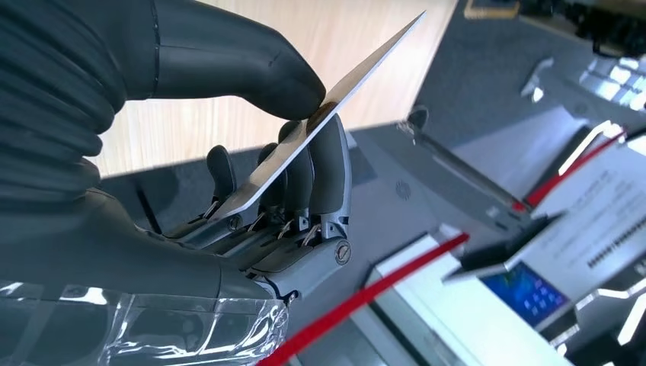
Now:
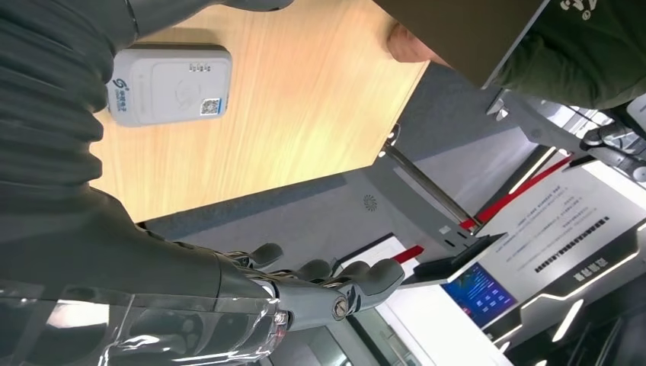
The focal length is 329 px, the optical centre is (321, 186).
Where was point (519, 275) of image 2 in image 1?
[570, 271]
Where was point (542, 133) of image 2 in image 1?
[588, 107]
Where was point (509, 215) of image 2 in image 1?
[555, 205]
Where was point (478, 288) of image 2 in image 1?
[525, 287]
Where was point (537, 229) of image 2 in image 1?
[586, 220]
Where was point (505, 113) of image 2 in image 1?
[541, 94]
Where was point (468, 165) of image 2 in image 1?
[503, 154]
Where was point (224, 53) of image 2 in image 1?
out of view
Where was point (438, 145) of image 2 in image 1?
[470, 131]
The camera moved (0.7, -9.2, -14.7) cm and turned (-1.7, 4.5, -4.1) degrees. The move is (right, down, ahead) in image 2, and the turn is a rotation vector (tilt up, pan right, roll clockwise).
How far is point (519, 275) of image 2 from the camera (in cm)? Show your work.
Same point in image 1: (570, 271)
Lens distortion: small
Without the rotation = (570, 271) rotated by (1.7, -4.5, 4.1) degrees = (524, 272)
Parallax in x = 524 − 519 = 5 px, too small to triangulate
Estimated depth ≈ 610.9 cm
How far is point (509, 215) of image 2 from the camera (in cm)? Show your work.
Same point in image 1: (555, 205)
Lens distortion: small
Without the rotation = (555, 205) rotated by (1.7, -4.5, 4.1) degrees = (516, 209)
Parallax in x = 516 − 509 = 7 px, too small to triangulate
Estimated depth ≈ 616.8 cm
